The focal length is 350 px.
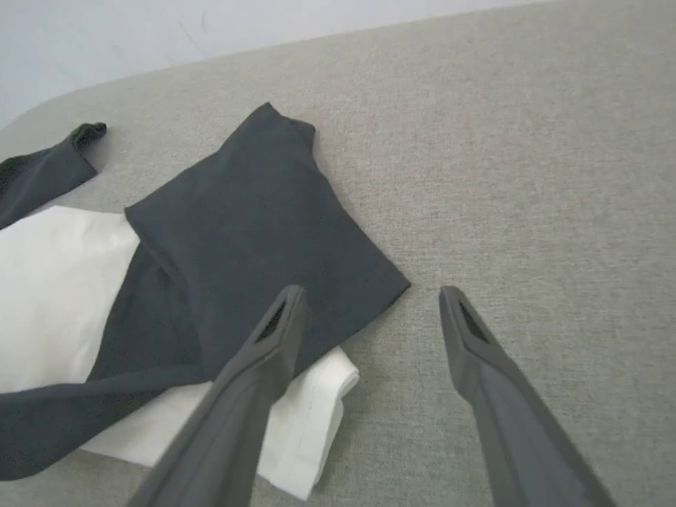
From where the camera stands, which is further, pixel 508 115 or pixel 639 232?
pixel 508 115

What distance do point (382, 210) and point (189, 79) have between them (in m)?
0.320

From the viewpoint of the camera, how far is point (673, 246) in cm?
15.1

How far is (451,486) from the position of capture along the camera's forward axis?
134 millimetres

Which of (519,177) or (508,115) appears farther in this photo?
(508,115)

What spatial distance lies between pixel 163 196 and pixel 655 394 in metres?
0.276

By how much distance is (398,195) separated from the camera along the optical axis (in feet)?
0.690

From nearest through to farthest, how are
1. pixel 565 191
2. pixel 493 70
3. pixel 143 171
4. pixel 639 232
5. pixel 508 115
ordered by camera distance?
pixel 639 232 < pixel 565 191 < pixel 508 115 < pixel 493 70 < pixel 143 171

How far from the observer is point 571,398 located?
5.24 inches

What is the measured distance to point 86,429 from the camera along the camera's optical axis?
0.554ft

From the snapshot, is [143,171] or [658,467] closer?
[658,467]

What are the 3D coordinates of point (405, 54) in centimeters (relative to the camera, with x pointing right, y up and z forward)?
(6.0, 17.9, 30.6)

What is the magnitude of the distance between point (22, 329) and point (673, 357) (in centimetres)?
30.8

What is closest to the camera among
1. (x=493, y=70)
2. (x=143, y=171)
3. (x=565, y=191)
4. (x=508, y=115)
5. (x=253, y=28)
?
(x=565, y=191)

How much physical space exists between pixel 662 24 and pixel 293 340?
387 mm

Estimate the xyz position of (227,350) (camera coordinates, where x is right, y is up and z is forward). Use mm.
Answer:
(-49, -43, 161)

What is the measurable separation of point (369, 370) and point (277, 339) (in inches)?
3.58

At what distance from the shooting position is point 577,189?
181 millimetres

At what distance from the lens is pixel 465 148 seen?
0.217m

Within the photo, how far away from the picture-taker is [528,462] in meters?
0.058

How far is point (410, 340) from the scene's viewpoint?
0.166 metres

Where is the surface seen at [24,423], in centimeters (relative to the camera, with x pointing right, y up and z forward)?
(-14.3, -7.8, 16.6)

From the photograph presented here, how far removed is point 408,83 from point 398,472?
0.265 meters
